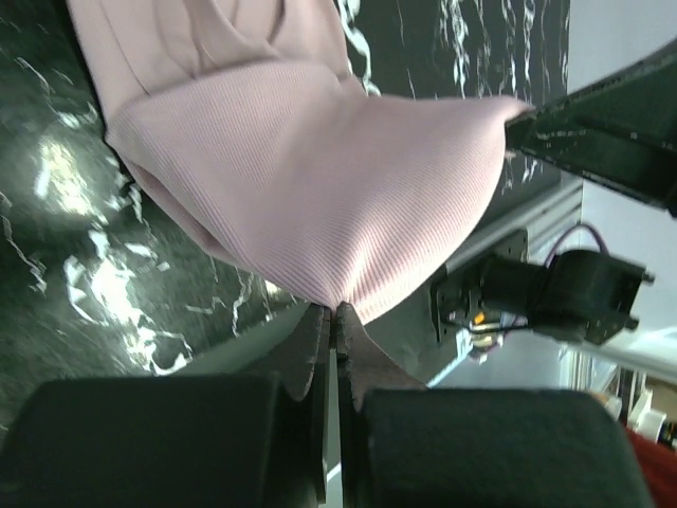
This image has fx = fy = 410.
Depth to the spot at pixel (374,197), please. Use mm. 164 millimetres
In terms of distance to the camera, which is greater: the spot at pixel (197,88) or the spot at pixel (434,380)? The spot at pixel (434,380)
Tell me how far into the scene the spot at pixel (133,192) sits, measured from the camera. Use mm. 218 millimetres
